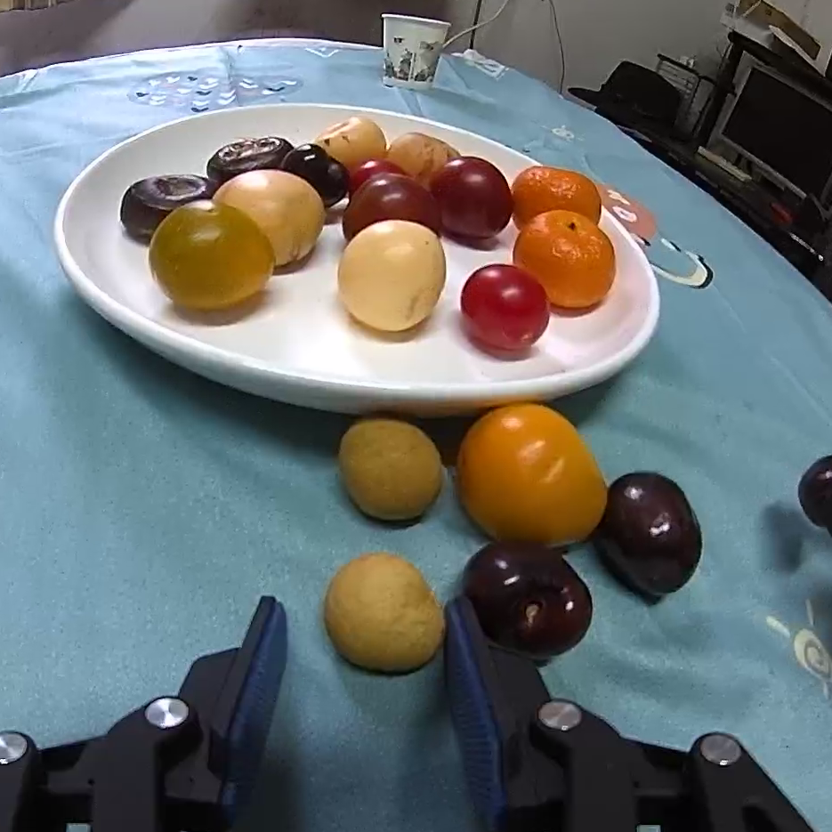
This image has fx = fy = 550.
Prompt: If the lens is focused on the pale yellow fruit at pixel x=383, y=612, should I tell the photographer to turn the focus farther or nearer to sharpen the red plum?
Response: Farther.

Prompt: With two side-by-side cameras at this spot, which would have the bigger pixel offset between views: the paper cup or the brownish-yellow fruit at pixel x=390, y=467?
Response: The brownish-yellow fruit.

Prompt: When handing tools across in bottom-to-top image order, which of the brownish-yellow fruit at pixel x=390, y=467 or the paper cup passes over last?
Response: The paper cup.

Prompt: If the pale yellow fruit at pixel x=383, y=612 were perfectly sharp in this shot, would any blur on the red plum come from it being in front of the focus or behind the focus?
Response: Behind the focus.

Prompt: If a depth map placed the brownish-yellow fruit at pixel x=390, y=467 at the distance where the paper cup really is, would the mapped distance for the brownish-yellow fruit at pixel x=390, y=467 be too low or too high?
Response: Too high.

